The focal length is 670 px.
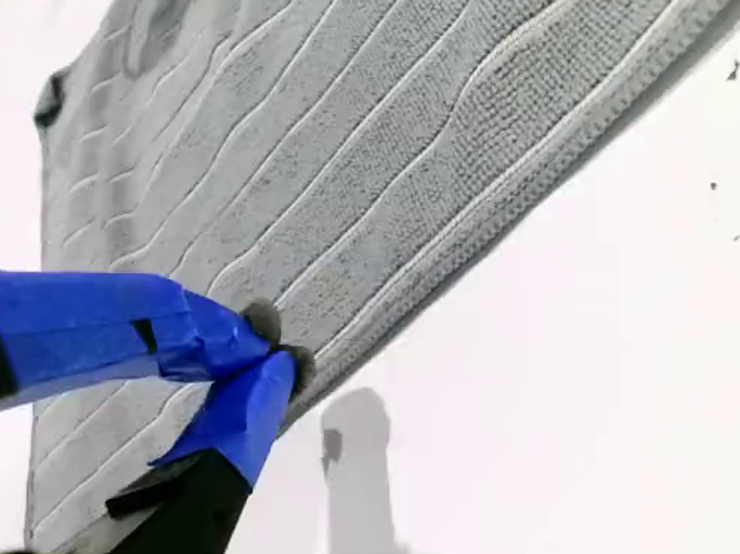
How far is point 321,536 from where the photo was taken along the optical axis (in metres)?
0.15

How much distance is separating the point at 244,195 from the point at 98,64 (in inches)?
7.91

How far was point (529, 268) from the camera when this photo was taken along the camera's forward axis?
0.443 feet

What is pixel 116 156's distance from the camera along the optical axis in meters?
0.30

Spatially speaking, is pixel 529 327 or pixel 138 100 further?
pixel 138 100

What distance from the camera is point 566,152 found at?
13.7cm

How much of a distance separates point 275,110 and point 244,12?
0.06 meters

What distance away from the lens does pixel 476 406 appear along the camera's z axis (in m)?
0.13

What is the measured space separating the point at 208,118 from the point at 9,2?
0.57 metres

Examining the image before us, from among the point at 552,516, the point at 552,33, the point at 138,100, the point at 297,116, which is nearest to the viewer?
the point at 552,516

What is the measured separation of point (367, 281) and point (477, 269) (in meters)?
0.03

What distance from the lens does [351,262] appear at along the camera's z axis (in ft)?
0.56

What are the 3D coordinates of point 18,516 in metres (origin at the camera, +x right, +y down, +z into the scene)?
(-0.138, 0.094, 0.258)

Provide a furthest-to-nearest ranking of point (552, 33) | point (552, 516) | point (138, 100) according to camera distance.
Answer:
1. point (138, 100)
2. point (552, 33)
3. point (552, 516)

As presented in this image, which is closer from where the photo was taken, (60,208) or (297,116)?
(297,116)

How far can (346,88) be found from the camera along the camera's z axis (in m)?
0.20

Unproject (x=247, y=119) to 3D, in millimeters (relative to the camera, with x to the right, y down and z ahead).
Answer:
(-42, -54, 232)

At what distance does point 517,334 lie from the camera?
0.13m

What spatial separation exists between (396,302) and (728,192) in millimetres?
71

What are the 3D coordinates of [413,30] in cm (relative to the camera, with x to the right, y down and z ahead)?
(1.2, -6.6, 18.3)

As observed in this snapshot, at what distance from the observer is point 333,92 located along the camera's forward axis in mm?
201

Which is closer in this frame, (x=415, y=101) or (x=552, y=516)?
(x=552, y=516)
